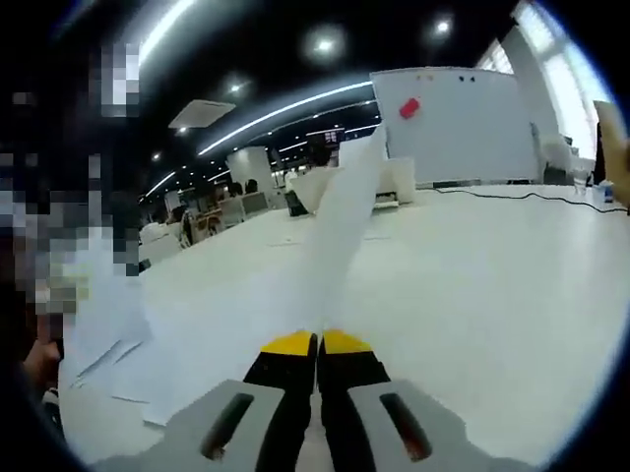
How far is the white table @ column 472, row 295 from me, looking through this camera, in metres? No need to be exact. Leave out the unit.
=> 0.15
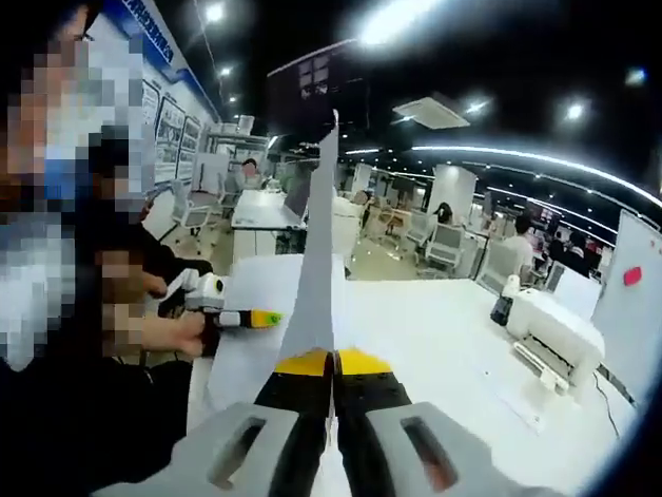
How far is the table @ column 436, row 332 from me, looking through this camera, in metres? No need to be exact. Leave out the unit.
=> 0.53
